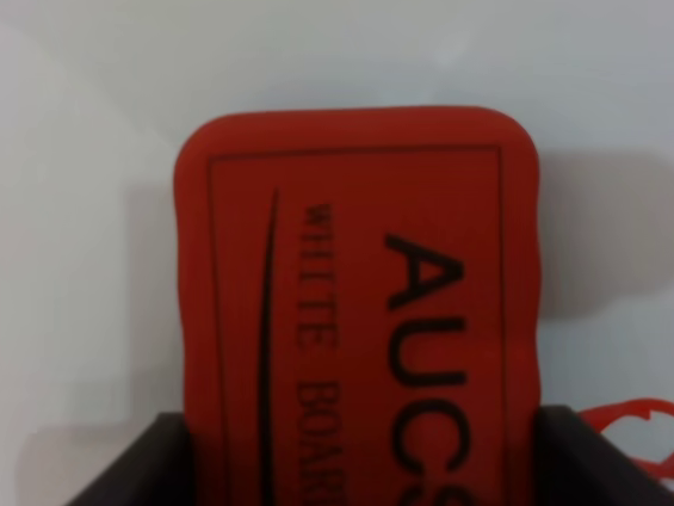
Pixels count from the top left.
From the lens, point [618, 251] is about 13.3 centimetres away.
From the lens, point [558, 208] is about 13.2 centimetres away.
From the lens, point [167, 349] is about 13.7 centimetres away.
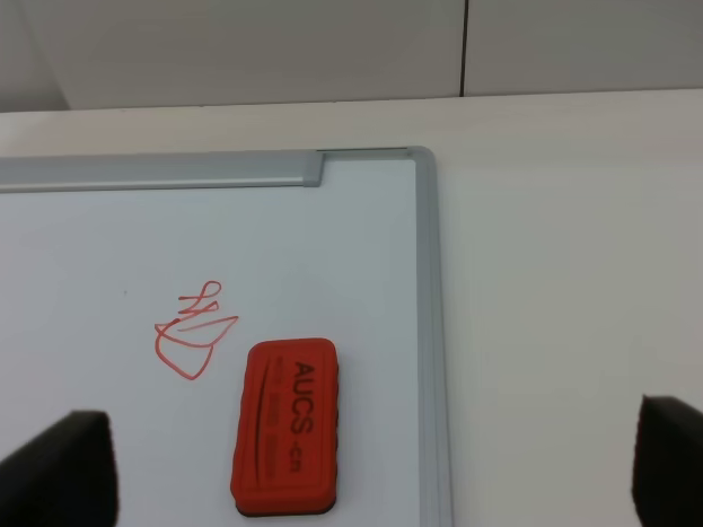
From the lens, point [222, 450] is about 40.9 centimetres away.
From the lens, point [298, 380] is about 41.7 centimetres away.
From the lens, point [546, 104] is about 64.1 centimetres away.
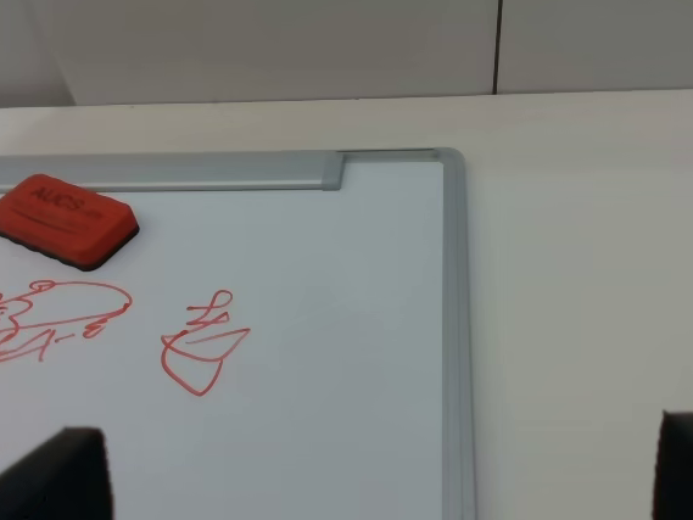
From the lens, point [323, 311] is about 48.9 centimetres away.
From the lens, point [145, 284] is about 52.2 centimetres away.
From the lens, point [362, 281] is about 50.4 centimetres away.
